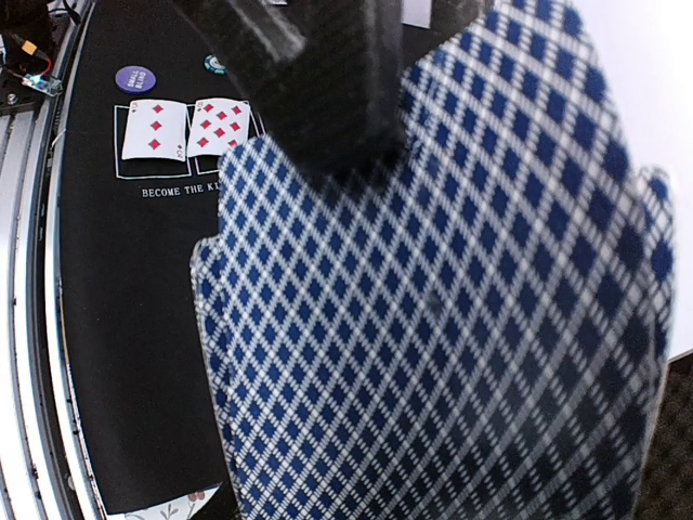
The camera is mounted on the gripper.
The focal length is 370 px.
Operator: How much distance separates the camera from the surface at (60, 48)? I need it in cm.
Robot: It's about 30.3 centimeters away.
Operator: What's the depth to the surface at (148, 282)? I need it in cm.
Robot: That's 25.0 centimeters.
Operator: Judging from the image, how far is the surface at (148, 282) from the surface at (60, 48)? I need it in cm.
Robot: Estimated: 34.5 centimeters.
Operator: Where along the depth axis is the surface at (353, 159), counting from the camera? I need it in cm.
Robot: Estimated at 4.8 centimeters.
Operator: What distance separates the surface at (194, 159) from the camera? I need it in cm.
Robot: Close to 31.6 centimeters.
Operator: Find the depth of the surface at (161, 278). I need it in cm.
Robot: Maybe 25.7 centimeters.
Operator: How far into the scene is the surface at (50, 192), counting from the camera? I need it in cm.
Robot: That's 24.3 centimeters.
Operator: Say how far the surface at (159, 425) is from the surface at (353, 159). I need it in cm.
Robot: The distance is about 24.1 centimeters.
